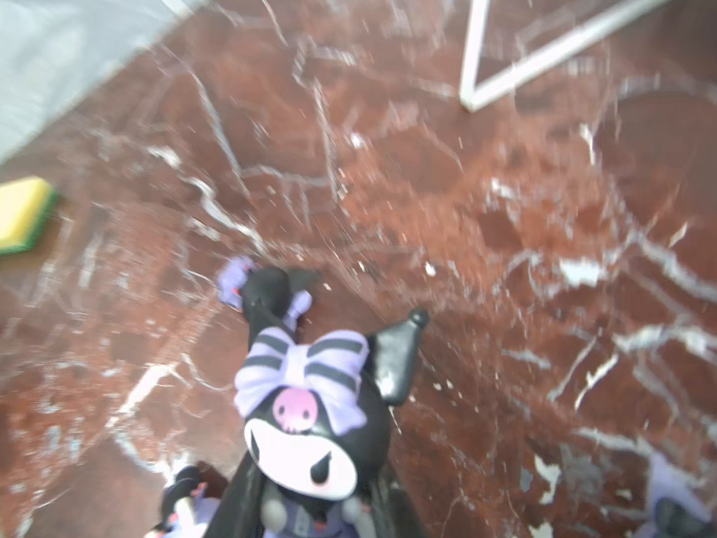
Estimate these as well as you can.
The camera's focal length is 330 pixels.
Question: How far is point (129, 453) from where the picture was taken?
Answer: Around 180 mm.

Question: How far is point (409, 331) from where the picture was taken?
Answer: Around 84 mm.

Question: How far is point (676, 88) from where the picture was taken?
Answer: Around 254 mm.

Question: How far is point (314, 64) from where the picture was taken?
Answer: Around 333 mm.

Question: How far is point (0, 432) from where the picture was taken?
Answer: Around 195 mm.

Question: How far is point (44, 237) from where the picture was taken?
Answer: Around 277 mm.

